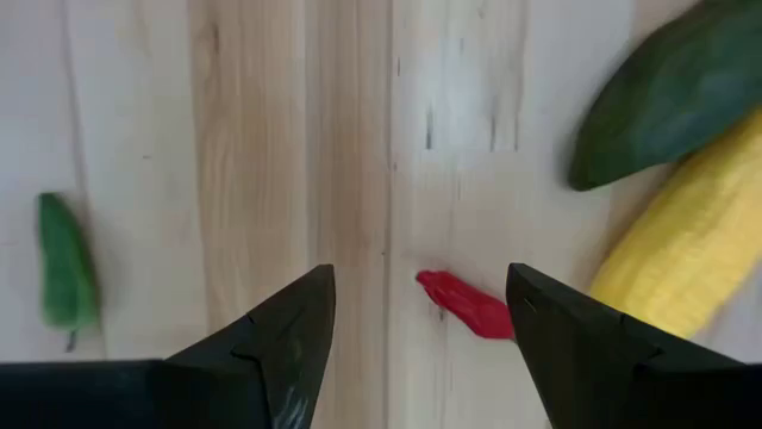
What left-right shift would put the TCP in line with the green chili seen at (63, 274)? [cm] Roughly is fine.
left by 14 centimetres
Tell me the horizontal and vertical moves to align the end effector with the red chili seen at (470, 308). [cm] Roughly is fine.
right by 2 centimetres, down by 3 centimetres
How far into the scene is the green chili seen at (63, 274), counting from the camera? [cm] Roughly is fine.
about 15 centimetres
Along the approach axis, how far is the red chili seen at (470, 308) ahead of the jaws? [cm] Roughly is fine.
about 4 centimetres
